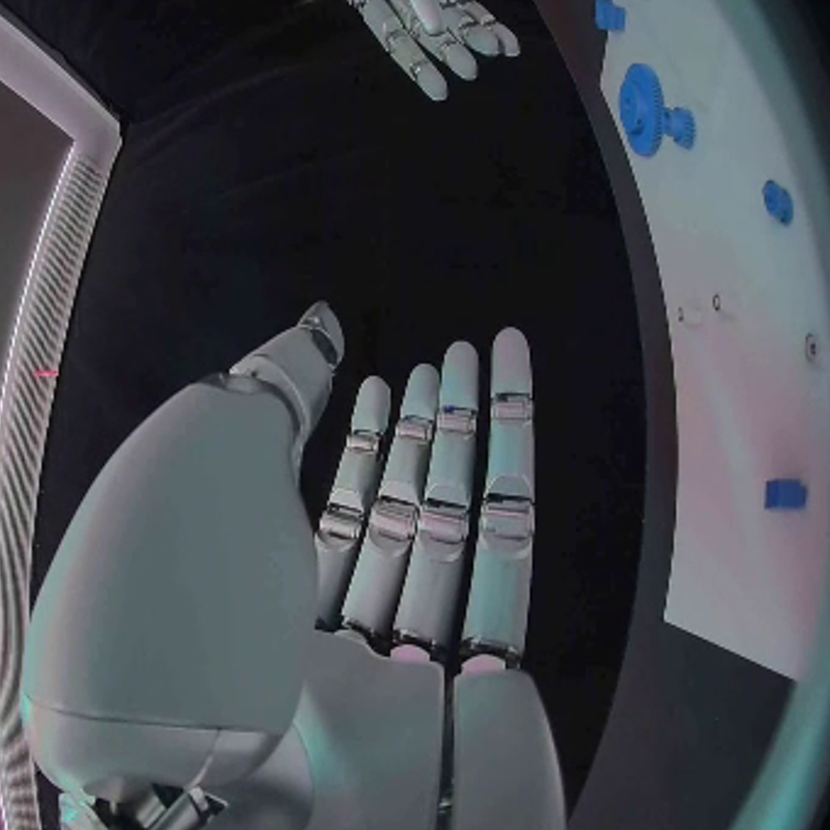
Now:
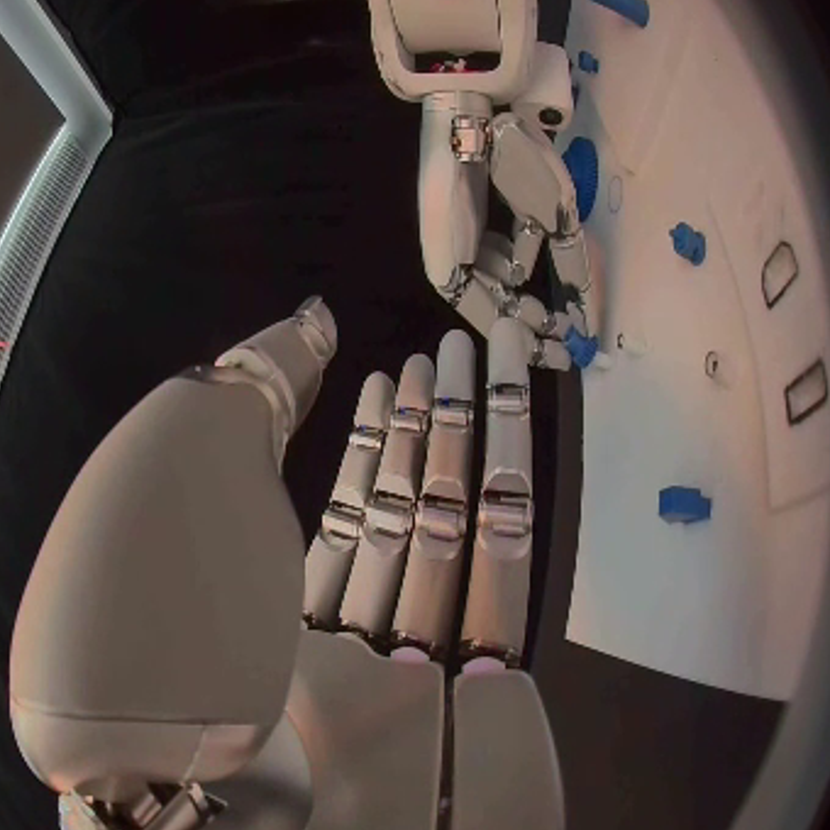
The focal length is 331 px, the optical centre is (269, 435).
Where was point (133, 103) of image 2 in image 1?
[137, 106]
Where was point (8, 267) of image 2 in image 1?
[41, 296]
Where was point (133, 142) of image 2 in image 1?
[144, 145]
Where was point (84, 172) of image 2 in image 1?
[100, 186]
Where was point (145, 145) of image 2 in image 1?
[157, 145]
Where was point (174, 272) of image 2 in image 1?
[208, 266]
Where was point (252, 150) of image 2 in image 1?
[269, 124]
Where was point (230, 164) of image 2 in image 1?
[248, 144]
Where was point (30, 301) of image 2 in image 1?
[67, 324]
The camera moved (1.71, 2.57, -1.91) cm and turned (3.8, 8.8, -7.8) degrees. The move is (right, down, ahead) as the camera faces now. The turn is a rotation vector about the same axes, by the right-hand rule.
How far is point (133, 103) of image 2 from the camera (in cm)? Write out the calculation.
Same point in image 1: (137, 106)
Lens distortion: too large to triangulate
Estimated depth: about 120.8 cm
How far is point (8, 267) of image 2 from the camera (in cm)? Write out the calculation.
Same point in image 1: (41, 296)
Lens distortion: too large to triangulate
Estimated depth: about 106.1 cm
